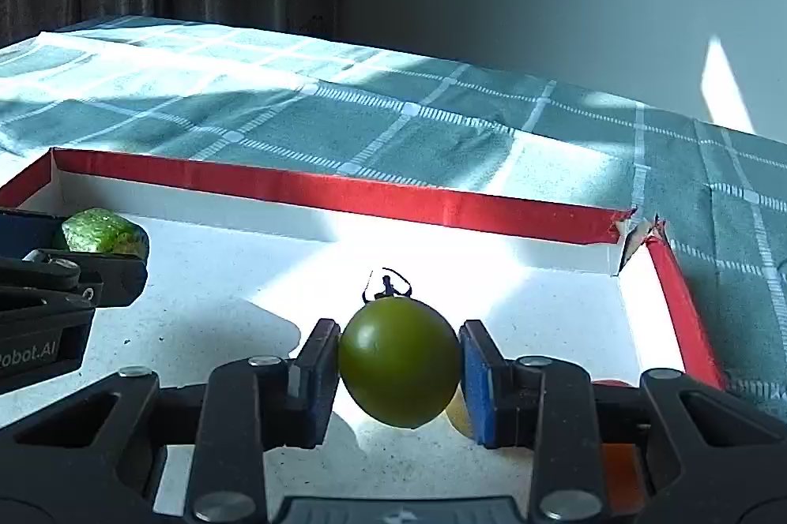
Input: narrower than 2 in, the green tomato seen at [397, 348]?
A) No B) Yes
Output: B)
Input: Depth-wise, the red-rimmed white tray or the green tomato seen at [397, 348]: which comes first?
A) the green tomato B) the red-rimmed white tray
Output: A)
Input: What is the direct line distance between the green tomato seen at [397, 348] and the red-rimmed white tray seen at [257, 256]?
A) 13.6 in B) 28.3 in C) 59.0 in D) 6.5 in
Output: D)
